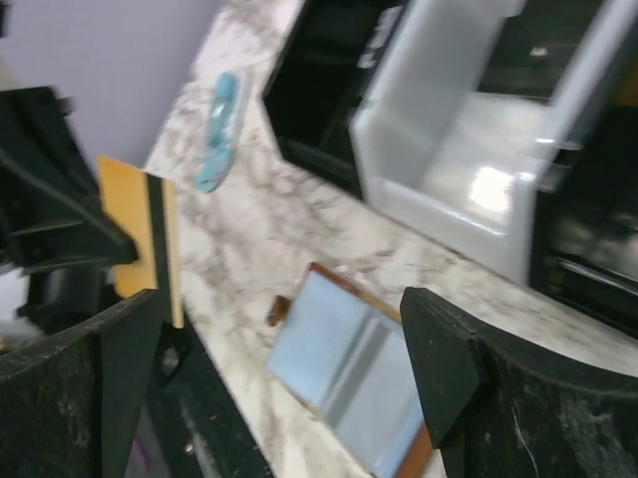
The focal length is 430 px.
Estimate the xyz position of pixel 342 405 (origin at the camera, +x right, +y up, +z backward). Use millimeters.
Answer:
(16, -120, -310)

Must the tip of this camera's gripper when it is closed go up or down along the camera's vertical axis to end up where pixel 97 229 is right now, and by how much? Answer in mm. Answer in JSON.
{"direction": "up", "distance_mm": 24}

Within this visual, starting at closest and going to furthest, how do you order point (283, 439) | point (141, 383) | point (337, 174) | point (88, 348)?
point (88, 348) → point (141, 383) → point (337, 174) → point (283, 439)

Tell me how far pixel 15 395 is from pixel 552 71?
304mm

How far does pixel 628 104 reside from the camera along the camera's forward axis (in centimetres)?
18.8

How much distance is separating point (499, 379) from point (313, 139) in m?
0.34

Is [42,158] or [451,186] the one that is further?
[451,186]

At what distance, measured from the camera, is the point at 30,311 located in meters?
0.42

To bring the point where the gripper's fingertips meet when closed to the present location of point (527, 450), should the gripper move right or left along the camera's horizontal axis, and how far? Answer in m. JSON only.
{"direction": "right", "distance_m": 0.047}

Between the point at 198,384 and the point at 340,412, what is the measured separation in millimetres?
206

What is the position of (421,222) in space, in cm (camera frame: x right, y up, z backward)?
(6.4, 1.0, -27.5)

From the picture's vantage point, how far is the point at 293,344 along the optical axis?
1.138ft

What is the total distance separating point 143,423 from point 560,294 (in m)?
0.48

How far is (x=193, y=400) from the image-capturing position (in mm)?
452

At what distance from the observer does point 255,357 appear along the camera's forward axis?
40.4cm

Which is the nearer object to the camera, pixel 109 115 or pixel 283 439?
pixel 283 439

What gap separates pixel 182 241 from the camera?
0.55 meters

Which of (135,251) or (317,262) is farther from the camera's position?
(317,262)

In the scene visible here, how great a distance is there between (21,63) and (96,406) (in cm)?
65.8

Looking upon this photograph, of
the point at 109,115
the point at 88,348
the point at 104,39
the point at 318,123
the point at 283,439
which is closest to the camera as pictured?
the point at 88,348

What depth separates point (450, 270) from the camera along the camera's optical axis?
29.1 cm

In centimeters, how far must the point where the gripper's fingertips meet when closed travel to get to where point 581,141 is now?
13.8

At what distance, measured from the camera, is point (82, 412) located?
0.09 metres

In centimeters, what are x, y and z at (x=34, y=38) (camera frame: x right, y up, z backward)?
(-38.6, 27.2, -56.5)

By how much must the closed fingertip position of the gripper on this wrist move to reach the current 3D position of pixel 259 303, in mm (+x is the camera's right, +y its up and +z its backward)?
(-45, -43, -269)

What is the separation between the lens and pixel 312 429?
339 mm

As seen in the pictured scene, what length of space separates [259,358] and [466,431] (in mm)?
322
